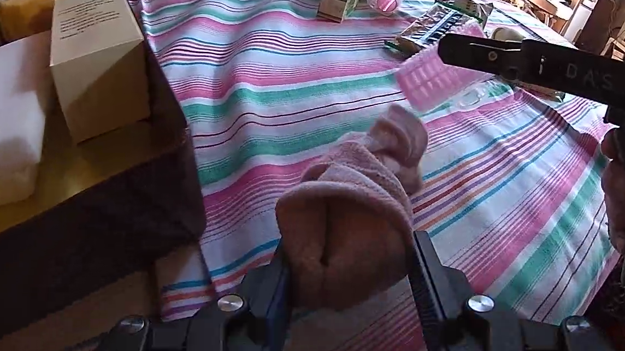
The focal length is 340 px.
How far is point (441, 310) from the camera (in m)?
0.075
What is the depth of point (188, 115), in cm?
17.3
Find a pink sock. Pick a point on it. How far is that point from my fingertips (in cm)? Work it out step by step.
Where the fingertips would meet: pixel (353, 237), depth: about 13.1 cm
Pink sock: pixel (348, 227), depth: about 10.3 cm
Ahead = object depth - fingertip depth = 10.3 - 13.1 = -2.8 cm
Right of the fingertips: about -0.2 cm
Down from the fingertips: about -1.1 cm
Total distance = sqrt(ahead^2 + right^2 + down^2) = sqrt((-2.8)^2 + (-0.2)^2 + (-1.1)^2) = 3.0 cm
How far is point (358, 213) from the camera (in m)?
0.105
